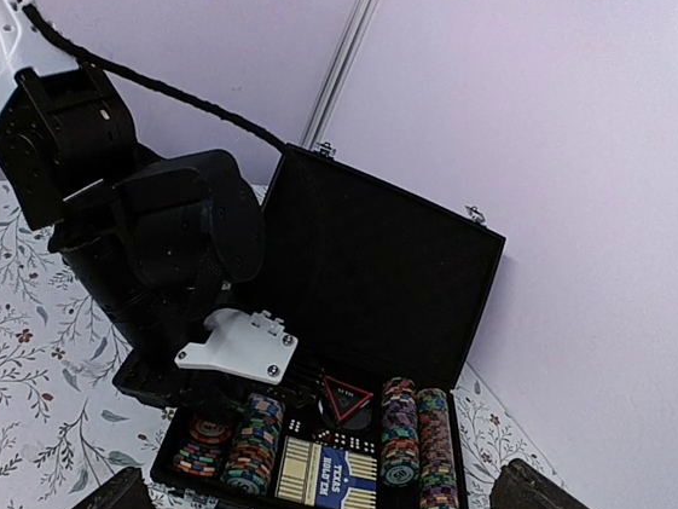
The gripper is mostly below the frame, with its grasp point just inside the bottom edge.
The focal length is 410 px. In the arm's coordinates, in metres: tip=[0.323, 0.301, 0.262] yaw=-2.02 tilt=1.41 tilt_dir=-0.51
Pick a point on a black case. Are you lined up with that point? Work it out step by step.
Black case: pixel (376, 275)
Spot straight below the gripper: below the image
Offset right in the image ~ 0.120 m
Offset up in the image ~ 0.347 m
Image right, in the arm's axes = (cos(yaw), sin(yaw)) = (cos(-2.02), sin(-2.02)) = (-0.434, -0.901)
Image up, in the arm's axes = (-sin(yaw), cos(yaw)) = (0.901, -0.434)
Move = offset right * image right + offset up * image up = 0.120 * (-0.434, -0.901) + 0.347 * (0.901, -0.434) = (0.261, -0.259) m
New position = tip + move = (0.323, 0.301) + (0.261, -0.259) = (0.584, 0.042) m
Distance to move = sqrt(0.261**2 + (-0.259)**2) = 0.368 m
Lined up (within 0.02 m)? 0.368 >= 0.02, so no
